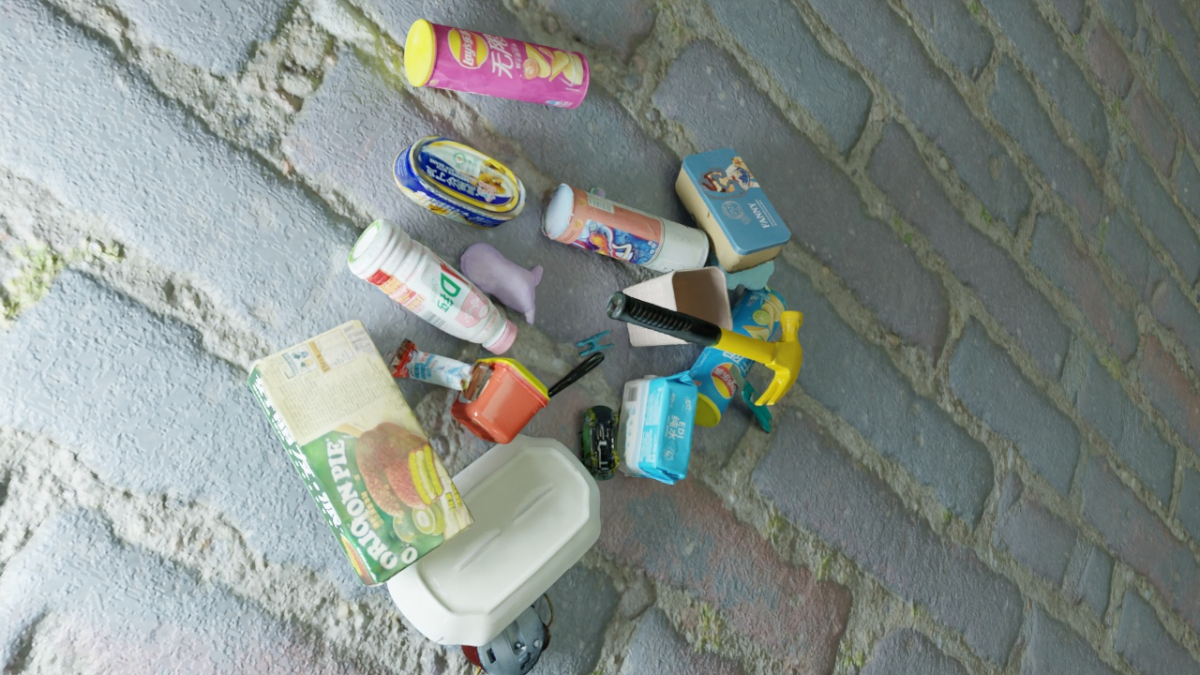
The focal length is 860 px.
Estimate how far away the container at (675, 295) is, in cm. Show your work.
Edge pixels: (627, 326), (730, 311)
Actual size across the line of sight ~ 13.2 cm
Apparent size = sqrt((730 - 627)**2 + (326 - 311)**2) = 104 px
Depth = focal length * actual size / apparent size = 860 * 13.2 / 104 = 109.2 cm
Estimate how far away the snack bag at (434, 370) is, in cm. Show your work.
Edge pixels: (395, 355), (484, 386)
Actual size across the line of sight ~ 10.1 cm
Apparent size = sqrt((484 - 395)**2 + (386 - 355)**2) = 94 px
Depth = focal length * actual size / apparent size = 860 * 10.1 / 94 = 92.4 cm
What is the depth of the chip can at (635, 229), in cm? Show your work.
Edge pixels: (547, 208), (706, 262)
Actual size across the line of sight ~ 21.3 cm
Apparent size = sqrt((706 - 547)**2 + (262 - 208)**2) = 168 px
Depth = focal length * actual size / apparent size = 860 * 21.3 / 168 = 109.0 cm
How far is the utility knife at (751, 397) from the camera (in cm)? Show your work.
Edge pixels: (741, 384), (772, 429)
Actual size across the line of sight ~ 7.4 cm
Apparent size = sqrt((772 - 741)**2 + (429 - 384)**2) = 55 px
Depth = focal length * actual size / apparent size = 860 * 7.4 / 55 = 115.7 cm
